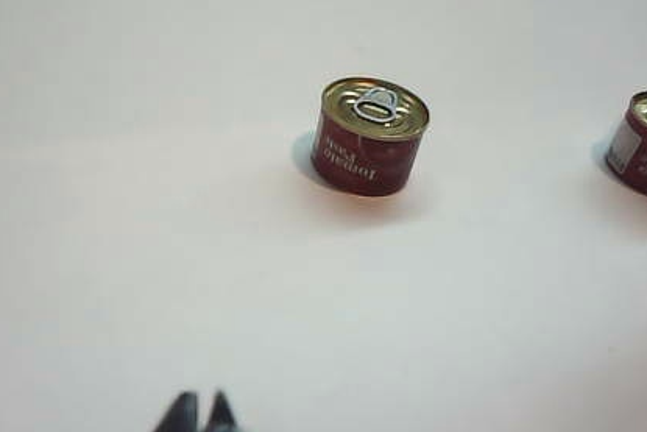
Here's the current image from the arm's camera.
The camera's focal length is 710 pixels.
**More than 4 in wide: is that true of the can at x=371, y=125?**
No

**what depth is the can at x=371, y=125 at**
13.2 in

